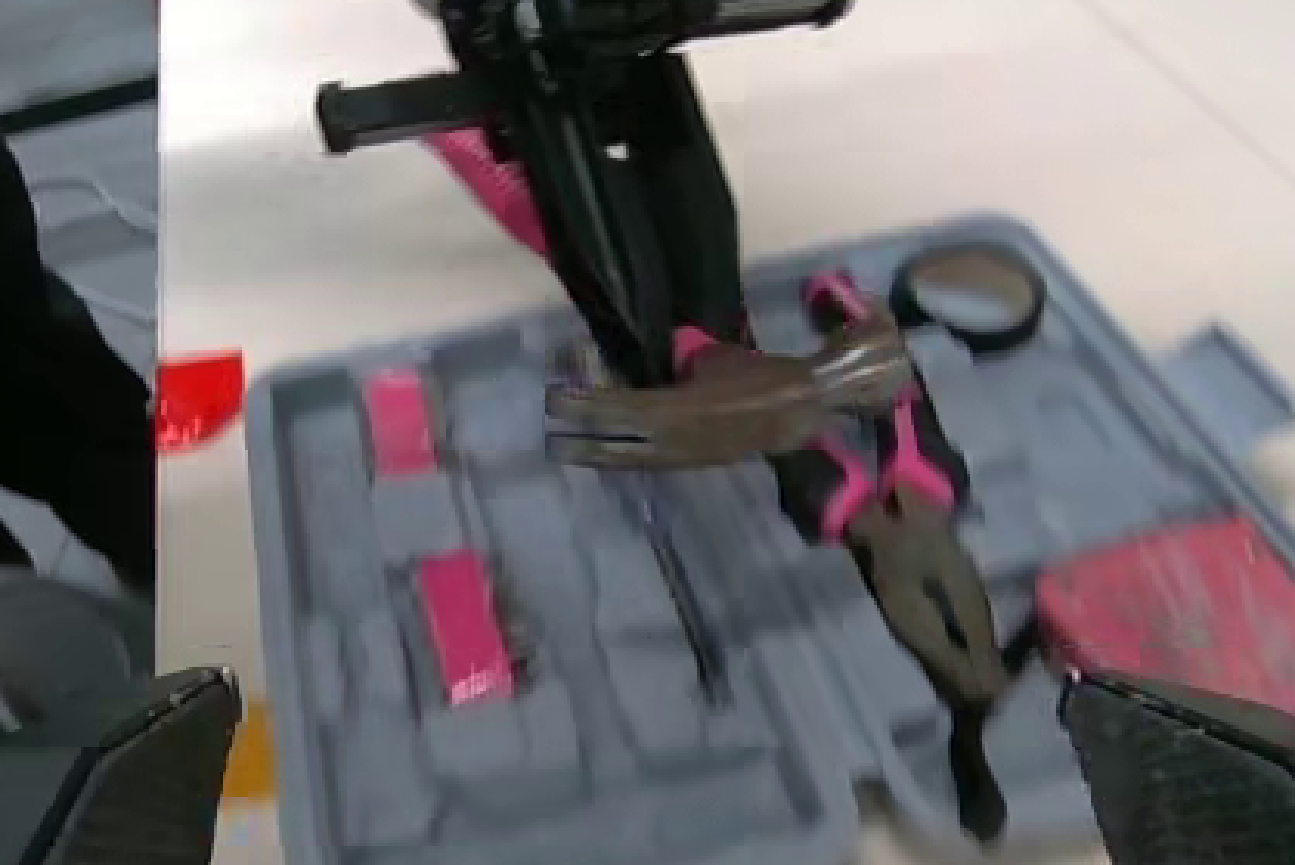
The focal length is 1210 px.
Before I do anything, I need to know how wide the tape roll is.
4.4 centimeters.

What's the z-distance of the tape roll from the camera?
35.8 centimeters.

